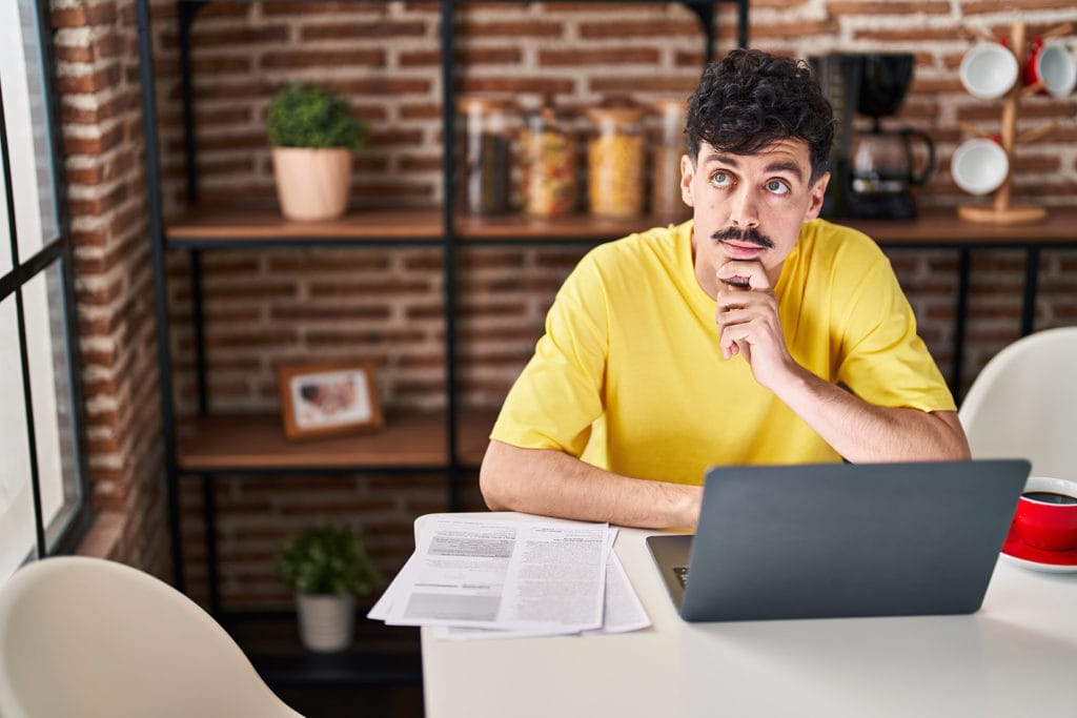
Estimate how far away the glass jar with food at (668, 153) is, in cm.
284.2
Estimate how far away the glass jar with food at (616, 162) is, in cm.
283.4
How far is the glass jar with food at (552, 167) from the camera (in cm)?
284.4
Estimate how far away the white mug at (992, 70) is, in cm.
277.3
